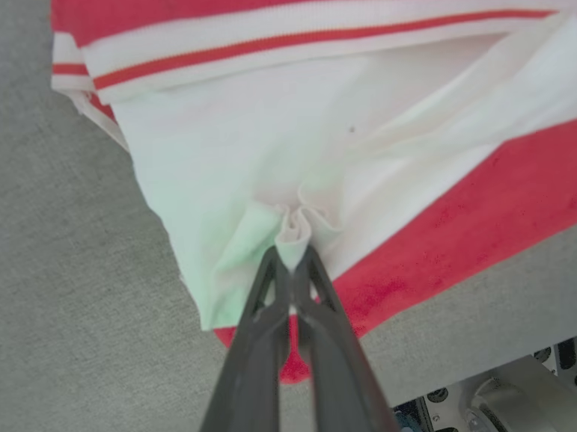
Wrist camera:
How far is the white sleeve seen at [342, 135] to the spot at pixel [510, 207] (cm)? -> 9.6 centimeters
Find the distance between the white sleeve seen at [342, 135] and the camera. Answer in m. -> 0.130 meters
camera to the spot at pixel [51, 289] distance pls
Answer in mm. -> 166 millimeters
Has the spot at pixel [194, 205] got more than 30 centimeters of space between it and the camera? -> no
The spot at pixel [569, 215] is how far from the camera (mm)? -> 175 millimeters
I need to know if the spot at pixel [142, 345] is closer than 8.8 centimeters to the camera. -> no
